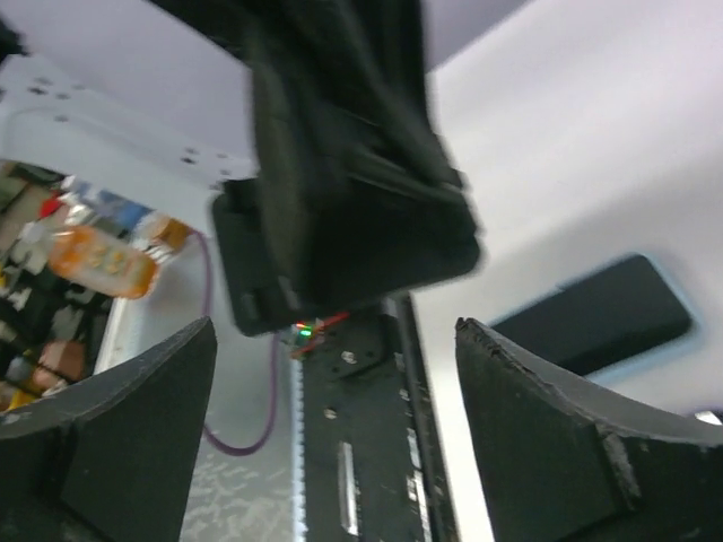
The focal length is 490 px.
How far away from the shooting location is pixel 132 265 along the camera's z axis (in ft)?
2.535

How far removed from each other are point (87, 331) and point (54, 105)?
9.265 ft

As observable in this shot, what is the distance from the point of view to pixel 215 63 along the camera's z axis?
62.5 cm

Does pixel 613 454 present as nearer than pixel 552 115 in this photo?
Yes

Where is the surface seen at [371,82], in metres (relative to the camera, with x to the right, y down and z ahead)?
(0.003, -0.063, 0.165)

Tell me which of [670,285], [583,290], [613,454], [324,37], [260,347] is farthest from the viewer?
[260,347]

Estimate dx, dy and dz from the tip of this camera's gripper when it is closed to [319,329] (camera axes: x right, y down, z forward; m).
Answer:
(-0.035, 0.042, 0.344)

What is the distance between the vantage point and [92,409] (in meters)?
0.077

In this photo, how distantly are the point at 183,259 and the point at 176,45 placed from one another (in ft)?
1.095

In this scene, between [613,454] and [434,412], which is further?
[434,412]

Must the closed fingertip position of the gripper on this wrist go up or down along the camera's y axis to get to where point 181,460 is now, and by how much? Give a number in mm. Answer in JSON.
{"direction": "down", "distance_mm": 27}

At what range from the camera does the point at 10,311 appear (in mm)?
2467

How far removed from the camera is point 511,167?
1.488ft

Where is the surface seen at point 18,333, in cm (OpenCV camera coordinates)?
(-179.3, 32.8, 245.3)

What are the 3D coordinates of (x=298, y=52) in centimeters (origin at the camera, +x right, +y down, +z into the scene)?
(-2.1, -7.3, 16.1)

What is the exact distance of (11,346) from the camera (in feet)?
7.947

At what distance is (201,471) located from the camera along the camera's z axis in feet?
1.680

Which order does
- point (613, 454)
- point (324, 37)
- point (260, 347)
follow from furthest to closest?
point (260, 347)
point (324, 37)
point (613, 454)

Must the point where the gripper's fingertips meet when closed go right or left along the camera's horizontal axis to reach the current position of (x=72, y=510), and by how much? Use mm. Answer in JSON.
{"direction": "left", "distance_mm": 33}

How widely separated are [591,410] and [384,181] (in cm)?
11.2

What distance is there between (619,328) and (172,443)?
0.970ft

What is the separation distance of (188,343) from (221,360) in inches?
19.57

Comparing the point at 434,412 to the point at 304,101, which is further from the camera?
the point at 434,412

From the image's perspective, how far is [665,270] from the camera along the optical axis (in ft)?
1.075

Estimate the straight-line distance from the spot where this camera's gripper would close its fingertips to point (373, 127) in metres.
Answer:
0.073

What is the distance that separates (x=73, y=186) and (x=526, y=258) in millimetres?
796

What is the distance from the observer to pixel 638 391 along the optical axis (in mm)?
303
